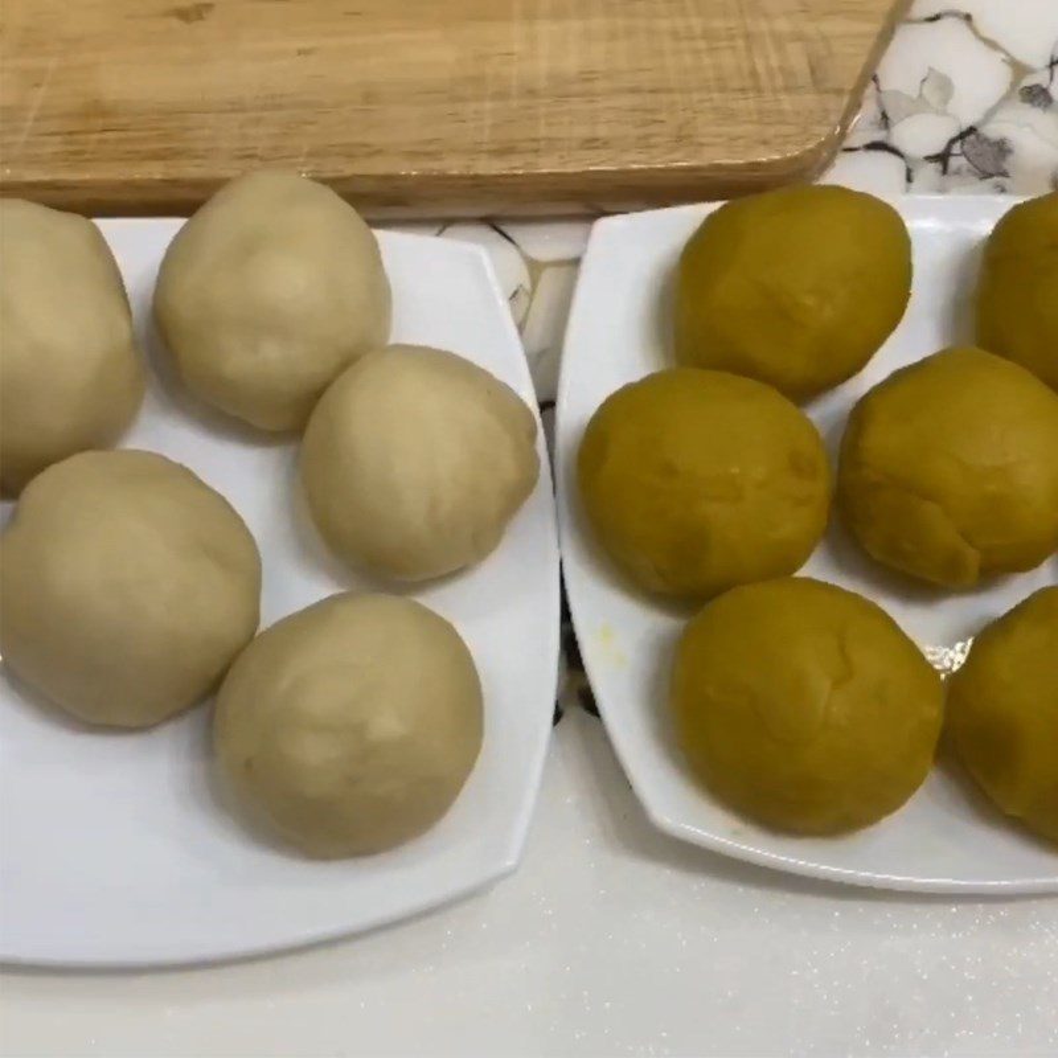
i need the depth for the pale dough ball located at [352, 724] 428 mm
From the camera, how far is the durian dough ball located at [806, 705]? 430 mm
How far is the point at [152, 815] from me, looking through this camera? 443 mm
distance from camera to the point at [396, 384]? 457 mm
